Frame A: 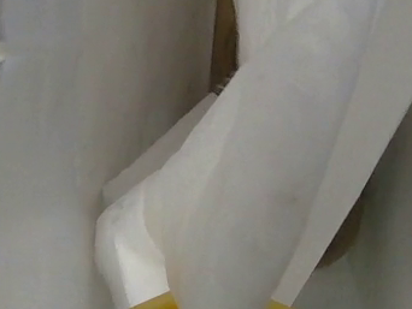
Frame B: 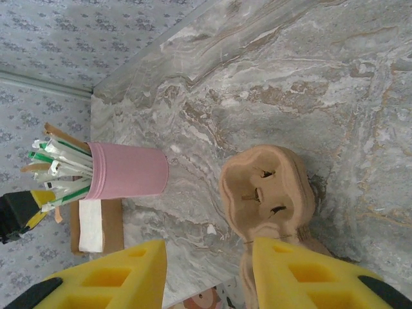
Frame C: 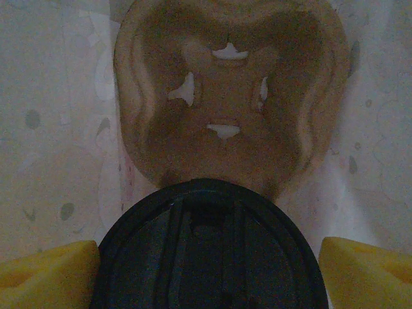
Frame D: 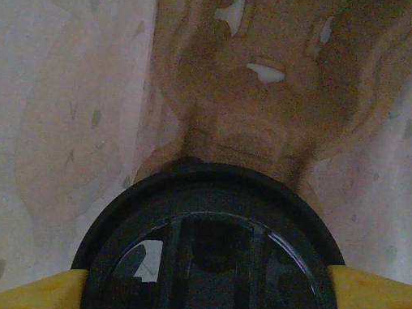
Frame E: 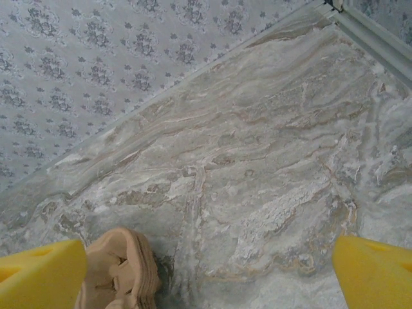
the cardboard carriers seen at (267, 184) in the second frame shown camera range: 33.0 cm
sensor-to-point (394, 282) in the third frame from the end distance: 6.0 cm
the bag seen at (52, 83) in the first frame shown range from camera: 12.5 cm
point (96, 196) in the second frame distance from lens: 44.0 cm
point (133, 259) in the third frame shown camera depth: 9.2 cm
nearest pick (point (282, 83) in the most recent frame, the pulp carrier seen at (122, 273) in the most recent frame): the pulp carrier seen at (122, 273) in the most recent frame
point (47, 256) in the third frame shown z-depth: 7.7 cm
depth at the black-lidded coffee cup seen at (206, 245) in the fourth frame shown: 8.2 cm
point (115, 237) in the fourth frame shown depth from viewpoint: 8.4 cm
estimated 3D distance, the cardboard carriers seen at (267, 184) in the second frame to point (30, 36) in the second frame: 64.5 cm
